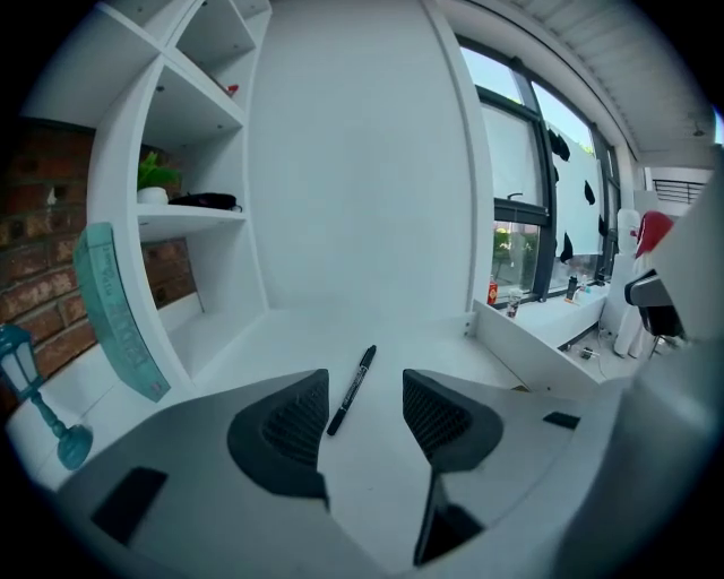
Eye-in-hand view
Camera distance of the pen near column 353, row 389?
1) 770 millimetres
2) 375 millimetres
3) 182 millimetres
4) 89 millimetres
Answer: 3
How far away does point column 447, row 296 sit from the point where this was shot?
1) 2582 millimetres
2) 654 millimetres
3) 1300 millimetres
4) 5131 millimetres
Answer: 2
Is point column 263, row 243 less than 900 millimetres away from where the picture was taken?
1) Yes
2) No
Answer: 1
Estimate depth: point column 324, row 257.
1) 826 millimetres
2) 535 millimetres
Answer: 2
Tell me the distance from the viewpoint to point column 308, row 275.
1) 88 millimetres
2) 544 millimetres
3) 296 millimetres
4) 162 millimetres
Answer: 2
